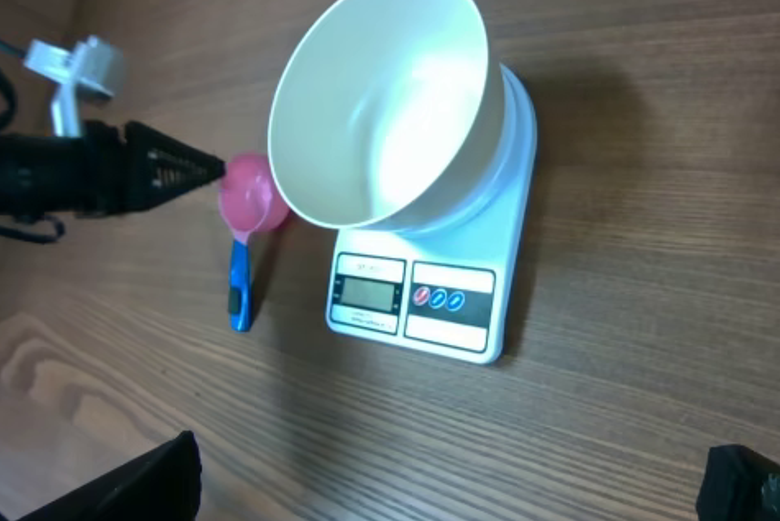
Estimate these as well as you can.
### In the camera's view, shifting the gripper which way, left or right, would narrow the sideways gap to the display?
1. right
2. left
2. left

### From the camera's view, which way, right or left, would the display need to slide to meet the gripper?
1. right
2. left
1. right

